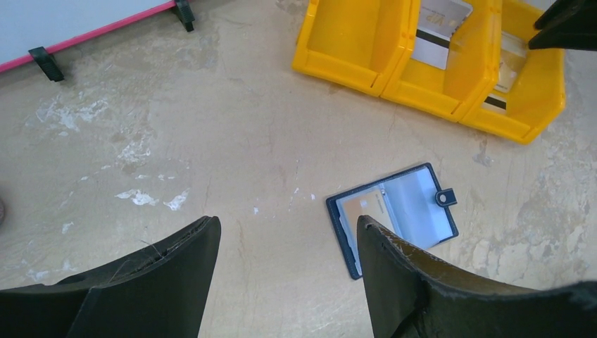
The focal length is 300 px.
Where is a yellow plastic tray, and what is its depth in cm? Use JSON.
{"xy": [355, 41], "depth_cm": 42.4}
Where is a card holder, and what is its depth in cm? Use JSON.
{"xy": [405, 200], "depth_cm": 39.2}
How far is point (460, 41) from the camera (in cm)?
43.6
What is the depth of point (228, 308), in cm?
32.8
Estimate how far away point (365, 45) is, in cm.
42.8
